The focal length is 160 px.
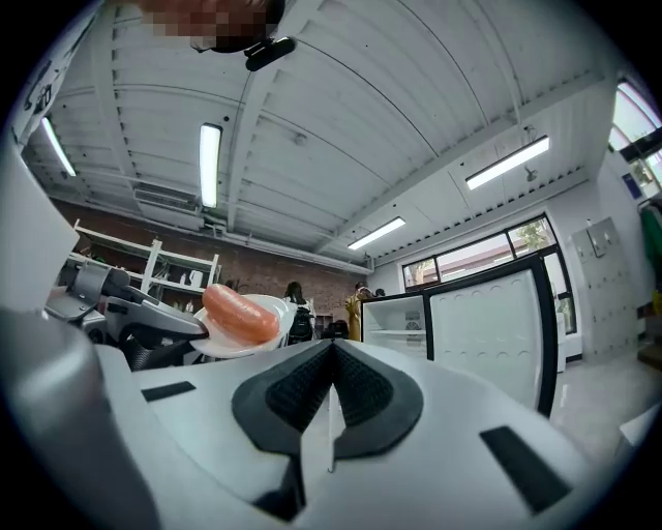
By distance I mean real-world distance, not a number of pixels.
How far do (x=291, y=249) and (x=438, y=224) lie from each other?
2992 mm

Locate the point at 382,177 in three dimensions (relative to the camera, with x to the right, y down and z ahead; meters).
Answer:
(0.637, -1.113, 1.828)

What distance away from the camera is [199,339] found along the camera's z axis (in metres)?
0.12

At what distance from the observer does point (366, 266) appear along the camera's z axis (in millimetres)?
4372

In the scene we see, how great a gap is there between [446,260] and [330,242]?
2.69m

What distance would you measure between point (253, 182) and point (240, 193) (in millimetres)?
358

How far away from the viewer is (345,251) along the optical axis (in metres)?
3.90

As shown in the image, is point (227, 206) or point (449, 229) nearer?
point (227, 206)

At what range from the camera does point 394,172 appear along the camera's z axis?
5.694ft

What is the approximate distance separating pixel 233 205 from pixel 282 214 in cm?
85.9

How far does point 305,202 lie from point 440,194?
2087mm

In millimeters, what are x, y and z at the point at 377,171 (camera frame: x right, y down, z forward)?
(548, -1150, 1748)

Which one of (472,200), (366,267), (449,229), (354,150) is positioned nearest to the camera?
(354,150)

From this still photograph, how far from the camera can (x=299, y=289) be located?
170.8 cm

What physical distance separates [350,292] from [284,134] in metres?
3.65

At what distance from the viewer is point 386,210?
2442 mm

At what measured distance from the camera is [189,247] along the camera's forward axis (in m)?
2.29

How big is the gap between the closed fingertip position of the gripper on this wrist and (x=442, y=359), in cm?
52.4

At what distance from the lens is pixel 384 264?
13.604 feet

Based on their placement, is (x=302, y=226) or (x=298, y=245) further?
(x=298, y=245)

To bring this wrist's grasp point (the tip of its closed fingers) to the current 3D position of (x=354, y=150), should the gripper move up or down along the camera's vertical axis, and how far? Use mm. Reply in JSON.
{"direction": "up", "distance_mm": 1305}

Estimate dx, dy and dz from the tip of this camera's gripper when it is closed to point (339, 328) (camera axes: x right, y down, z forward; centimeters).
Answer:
(10.8, 98.6, 222.3)

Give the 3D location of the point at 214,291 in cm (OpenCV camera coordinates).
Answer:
(-15.7, 3.8, 17.5)

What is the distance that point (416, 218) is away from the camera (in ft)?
8.53

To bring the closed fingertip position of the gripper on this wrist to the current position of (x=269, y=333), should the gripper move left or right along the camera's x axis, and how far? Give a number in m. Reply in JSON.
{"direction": "left", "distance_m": 0.054}

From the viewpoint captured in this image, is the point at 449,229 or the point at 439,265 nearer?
the point at 449,229

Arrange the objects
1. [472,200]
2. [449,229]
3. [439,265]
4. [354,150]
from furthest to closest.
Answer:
[439,265], [449,229], [472,200], [354,150]
